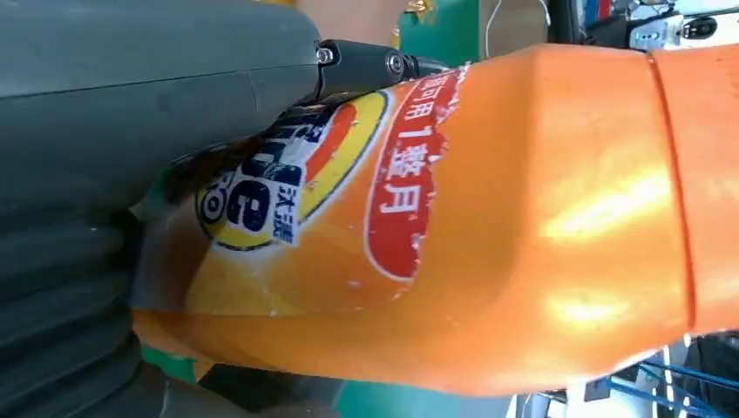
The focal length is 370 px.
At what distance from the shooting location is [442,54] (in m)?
0.594

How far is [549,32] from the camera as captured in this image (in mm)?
701

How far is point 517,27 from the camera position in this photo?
0.696m

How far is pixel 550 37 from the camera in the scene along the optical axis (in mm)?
702
